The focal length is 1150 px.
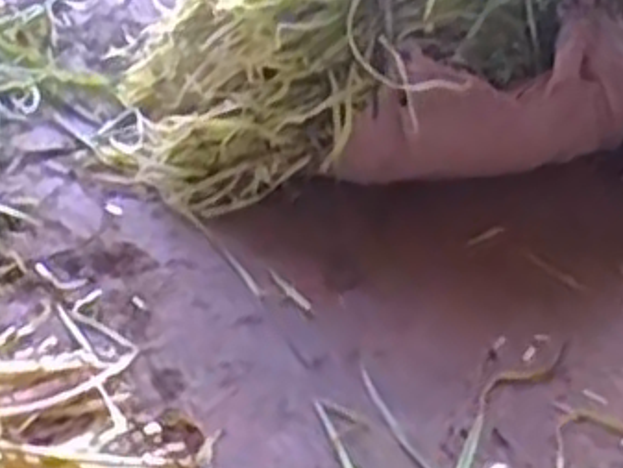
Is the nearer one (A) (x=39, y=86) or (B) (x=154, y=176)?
(B) (x=154, y=176)

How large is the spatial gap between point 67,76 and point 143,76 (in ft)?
0.483

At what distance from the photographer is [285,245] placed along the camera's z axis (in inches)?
54.76

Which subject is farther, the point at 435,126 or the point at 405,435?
the point at 435,126

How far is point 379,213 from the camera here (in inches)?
54.40

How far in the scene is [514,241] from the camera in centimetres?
134.5

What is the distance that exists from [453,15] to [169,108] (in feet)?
1.222

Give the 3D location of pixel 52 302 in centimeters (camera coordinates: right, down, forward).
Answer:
(-26.5, 7.0, 120.6)

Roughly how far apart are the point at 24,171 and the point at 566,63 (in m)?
0.670

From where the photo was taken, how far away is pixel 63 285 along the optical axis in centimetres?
123.1

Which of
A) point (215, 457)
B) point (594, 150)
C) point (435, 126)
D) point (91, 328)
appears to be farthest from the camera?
point (594, 150)

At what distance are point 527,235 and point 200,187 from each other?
39.4 centimetres

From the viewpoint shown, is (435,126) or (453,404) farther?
(435,126)

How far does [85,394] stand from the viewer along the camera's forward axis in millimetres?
813

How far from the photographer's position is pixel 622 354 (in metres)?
1.217

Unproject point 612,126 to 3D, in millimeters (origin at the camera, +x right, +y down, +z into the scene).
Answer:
(389, -138, 1452)

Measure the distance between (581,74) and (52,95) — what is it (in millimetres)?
699

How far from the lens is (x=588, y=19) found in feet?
4.593

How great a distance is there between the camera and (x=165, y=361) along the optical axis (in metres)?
1.134

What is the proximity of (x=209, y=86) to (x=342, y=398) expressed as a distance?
0.479 meters

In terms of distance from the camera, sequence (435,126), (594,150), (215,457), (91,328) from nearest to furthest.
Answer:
(215,457)
(91,328)
(435,126)
(594,150)

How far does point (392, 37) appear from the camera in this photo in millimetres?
1342

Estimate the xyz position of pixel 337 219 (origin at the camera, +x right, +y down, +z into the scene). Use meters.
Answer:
(0.031, -0.018, 1.387)
